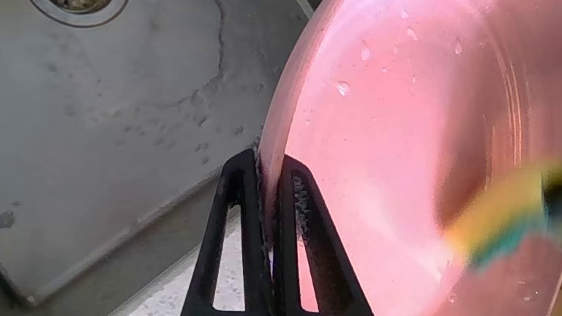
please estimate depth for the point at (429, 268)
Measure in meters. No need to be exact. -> 0.23
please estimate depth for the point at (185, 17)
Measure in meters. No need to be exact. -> 0.57
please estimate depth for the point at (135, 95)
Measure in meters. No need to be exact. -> 0.52
